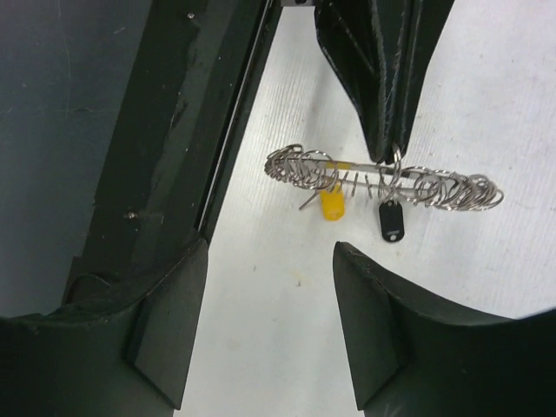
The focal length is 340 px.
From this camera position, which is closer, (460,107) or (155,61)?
(460,107)

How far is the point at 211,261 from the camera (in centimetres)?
38.0

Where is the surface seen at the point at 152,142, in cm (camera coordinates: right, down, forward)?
(-14.4, -7.5, 39.8)

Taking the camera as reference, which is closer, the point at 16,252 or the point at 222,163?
the point at 222,163

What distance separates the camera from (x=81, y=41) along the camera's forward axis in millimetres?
424

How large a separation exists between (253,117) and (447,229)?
9.19 inches

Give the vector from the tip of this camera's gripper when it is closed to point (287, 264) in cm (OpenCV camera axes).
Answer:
(1.5, 4.2, 21.5)

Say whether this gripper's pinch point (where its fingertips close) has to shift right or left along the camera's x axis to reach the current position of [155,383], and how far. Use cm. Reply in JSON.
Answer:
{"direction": "left", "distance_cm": 2.7}

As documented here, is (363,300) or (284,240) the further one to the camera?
(284,240)

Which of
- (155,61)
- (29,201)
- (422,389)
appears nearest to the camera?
(422,389)

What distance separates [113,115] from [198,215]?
16.3 centimetres

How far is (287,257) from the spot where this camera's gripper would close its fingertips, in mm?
219

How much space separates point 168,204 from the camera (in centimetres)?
39.2

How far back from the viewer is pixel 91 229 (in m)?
0.408

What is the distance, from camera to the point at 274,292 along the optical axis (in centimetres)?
36.6

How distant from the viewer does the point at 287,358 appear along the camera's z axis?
35.9 cm

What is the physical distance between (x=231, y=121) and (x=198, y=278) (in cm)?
28.1

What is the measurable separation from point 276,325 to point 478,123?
0.289 meters

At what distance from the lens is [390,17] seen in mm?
127

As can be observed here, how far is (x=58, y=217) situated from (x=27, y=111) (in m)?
0.146

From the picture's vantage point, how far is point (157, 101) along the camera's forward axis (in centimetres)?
39.9

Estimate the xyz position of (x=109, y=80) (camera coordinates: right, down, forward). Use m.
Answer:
(-0.203, -0.155, 0.413)

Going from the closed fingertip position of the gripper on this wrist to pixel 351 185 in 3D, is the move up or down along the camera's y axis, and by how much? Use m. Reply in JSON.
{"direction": "up", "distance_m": 0.041}

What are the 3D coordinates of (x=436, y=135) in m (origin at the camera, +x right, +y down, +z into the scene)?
(0.161, -0.073, 0.342)

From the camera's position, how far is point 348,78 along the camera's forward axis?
16.8 centimetres

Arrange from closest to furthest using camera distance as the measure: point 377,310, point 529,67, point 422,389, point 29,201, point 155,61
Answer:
1. point 422,389
2. point 377,310
3. point 529,67
4. point 155,61
5. point 29,201

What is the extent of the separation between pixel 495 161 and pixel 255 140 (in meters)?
0.243
